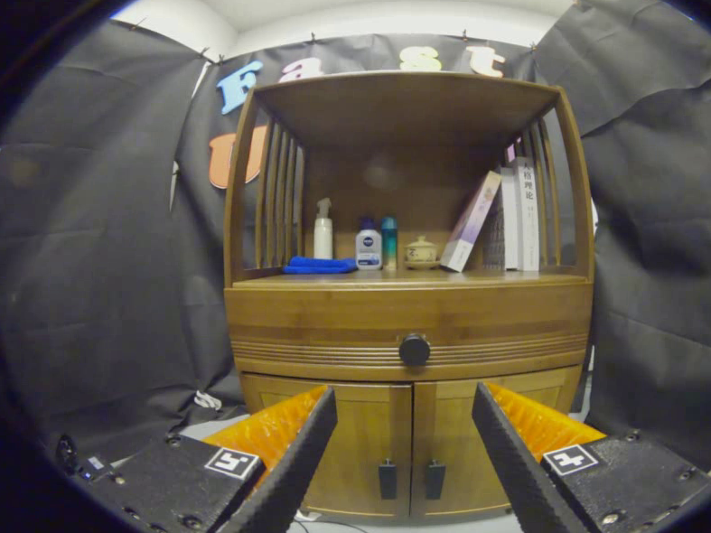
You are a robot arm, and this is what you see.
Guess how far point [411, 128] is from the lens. Measured from the camera, point [411, 128] is 58.1 centimetres away.
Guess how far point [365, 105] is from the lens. Measured from the camera, point [365, 105] is 48.1 centimetres away.
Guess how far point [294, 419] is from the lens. Measured from the camera, point [294, 419] is 10.9 centimetres away.
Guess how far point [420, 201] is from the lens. Measured from the camera, point [420, 201] is 70.5 centimetres away.
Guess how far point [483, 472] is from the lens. Measured from the camera, point [483, 472] is 33.2 centimetres away.
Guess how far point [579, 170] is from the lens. Measured from the camera, point [579, 170] is 32.2 centimetres away.
